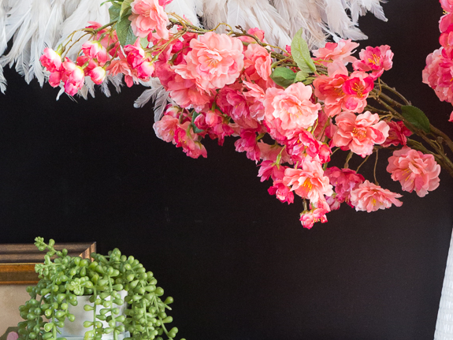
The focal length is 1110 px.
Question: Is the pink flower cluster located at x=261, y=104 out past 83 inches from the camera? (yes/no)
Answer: no

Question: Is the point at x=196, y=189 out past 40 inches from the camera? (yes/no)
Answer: yes

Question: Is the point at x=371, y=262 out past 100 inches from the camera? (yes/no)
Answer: no

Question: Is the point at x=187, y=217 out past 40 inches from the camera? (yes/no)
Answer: yes

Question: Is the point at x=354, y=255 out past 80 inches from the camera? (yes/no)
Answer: no

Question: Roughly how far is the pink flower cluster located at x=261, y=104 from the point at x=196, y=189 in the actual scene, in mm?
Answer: Close to 299 millimeters.

